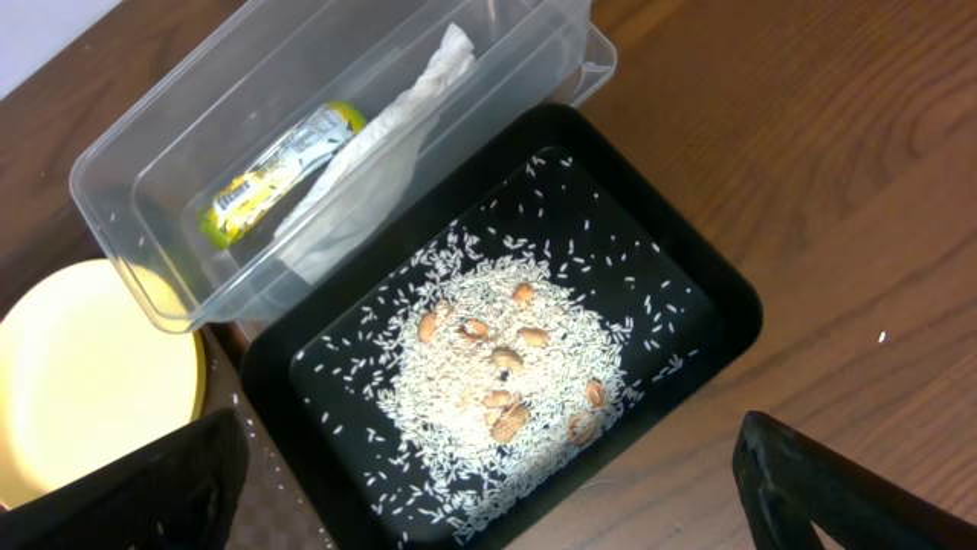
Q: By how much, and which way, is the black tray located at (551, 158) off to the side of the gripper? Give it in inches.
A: The side-to-side move that centers the gripper on the black tray located at (551, 158) is 1.8 inches to the right.
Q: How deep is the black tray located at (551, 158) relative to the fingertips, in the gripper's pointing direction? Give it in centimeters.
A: Ignoring sideways offset, the black tray located at (551, 158) is ahead of the fingertips along the tool axis by 27.0 centimeters.
